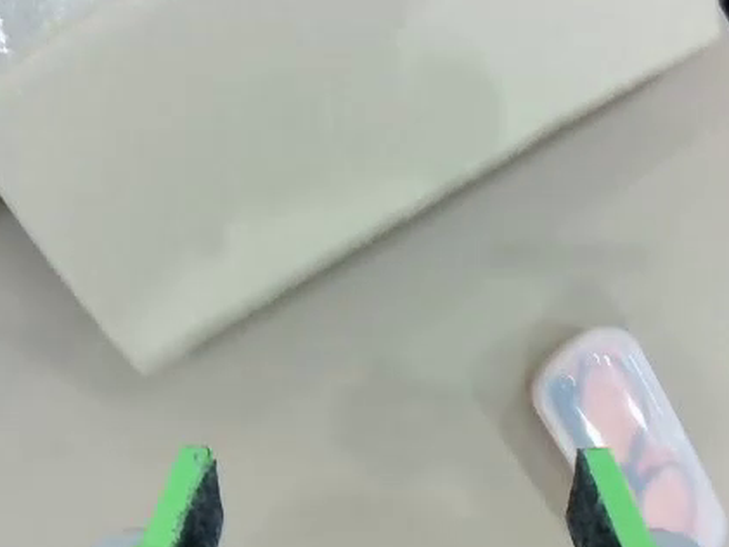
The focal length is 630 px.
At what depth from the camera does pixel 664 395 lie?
32.0cm

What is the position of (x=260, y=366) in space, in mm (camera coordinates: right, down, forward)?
(-48, 42, 280)

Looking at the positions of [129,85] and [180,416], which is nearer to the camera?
[129,85]

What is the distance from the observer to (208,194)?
218 millimetres

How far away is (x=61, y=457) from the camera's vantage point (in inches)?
10.35

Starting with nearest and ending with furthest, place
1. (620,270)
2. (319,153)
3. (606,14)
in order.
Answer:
(319,153) < (606,14) < (620,270)

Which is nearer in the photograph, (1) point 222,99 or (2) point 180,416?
(1) point 222,99

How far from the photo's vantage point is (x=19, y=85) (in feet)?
0.57

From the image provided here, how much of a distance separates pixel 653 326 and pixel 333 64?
224 millimetres

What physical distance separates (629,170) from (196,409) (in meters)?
0.25

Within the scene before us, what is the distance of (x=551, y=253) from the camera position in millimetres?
306

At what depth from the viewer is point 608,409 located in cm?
31.3

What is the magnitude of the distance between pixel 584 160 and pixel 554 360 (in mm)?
106

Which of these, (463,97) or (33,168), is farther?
(463,97)

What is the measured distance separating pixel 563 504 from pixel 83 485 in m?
0.25

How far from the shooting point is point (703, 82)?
0.33 metres

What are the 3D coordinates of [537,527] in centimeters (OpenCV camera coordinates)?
(9.2, 13.5, 30.6)

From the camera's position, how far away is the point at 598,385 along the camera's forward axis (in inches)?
12.28

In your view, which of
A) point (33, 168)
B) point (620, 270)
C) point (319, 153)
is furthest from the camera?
point (620, 270)

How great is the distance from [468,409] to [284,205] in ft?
0.46

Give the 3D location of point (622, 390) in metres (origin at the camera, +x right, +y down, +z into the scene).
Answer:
(0.139, 0.063, 0.315)

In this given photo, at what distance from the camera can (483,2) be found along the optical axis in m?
0.23

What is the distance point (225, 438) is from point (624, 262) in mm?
222
